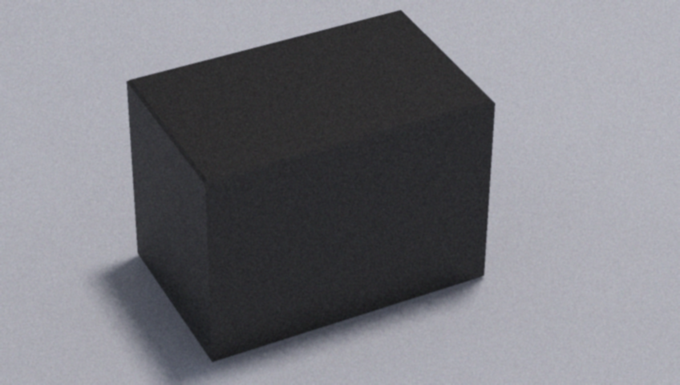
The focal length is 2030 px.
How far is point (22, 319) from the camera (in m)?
0.519
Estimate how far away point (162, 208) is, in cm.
50.9
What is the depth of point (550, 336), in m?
0.515
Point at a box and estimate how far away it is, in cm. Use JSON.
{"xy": [309, 180], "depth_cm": 48.7}
